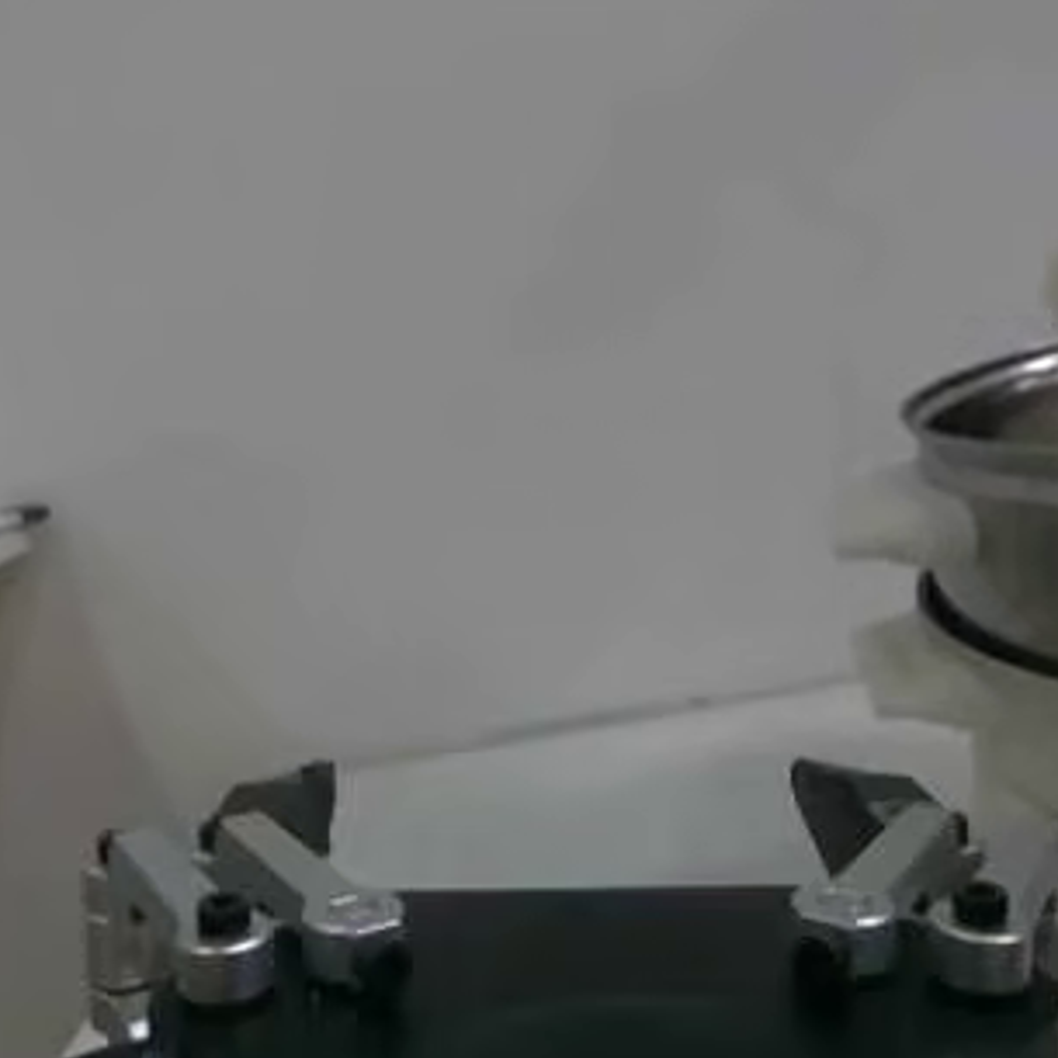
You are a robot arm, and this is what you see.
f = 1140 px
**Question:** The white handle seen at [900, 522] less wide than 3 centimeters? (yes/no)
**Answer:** no

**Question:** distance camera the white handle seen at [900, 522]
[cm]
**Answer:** 38.6 centimeters

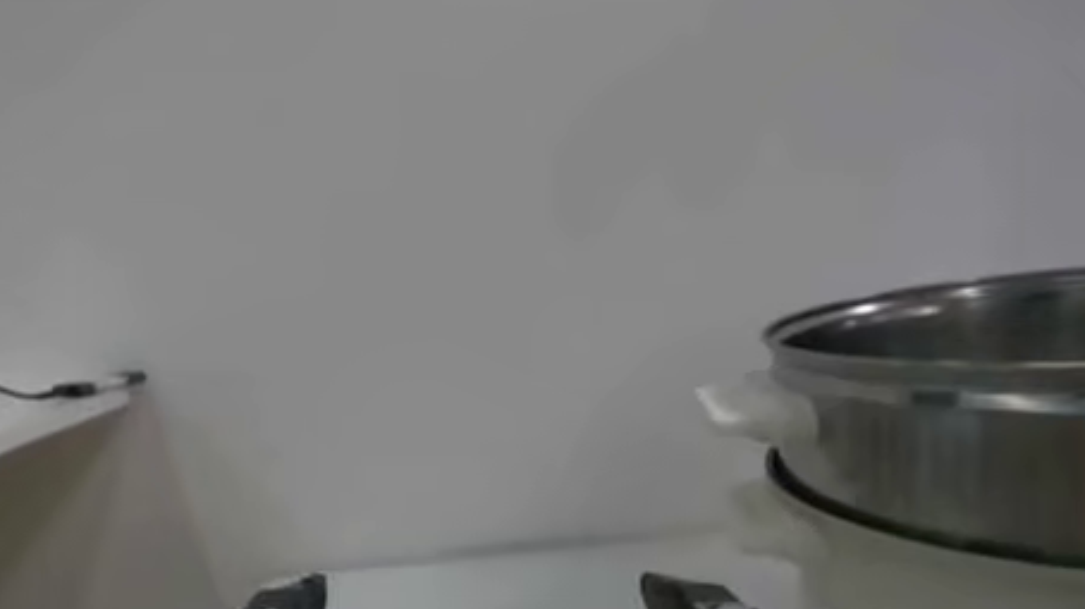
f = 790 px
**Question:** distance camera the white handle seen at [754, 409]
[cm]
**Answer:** 37.0 centimeters

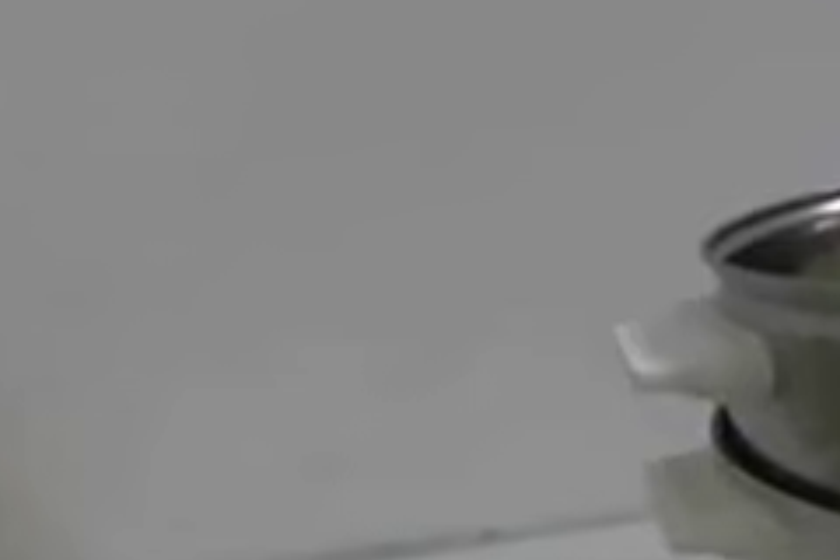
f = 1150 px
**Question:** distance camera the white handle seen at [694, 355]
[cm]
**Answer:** 38.9 centimeters

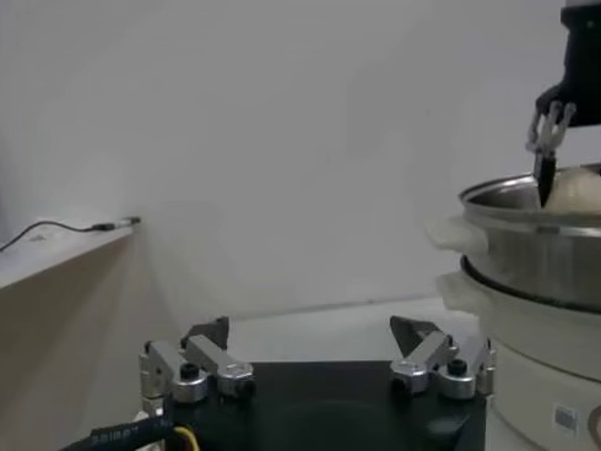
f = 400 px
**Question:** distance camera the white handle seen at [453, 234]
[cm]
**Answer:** 37.2 centimeters

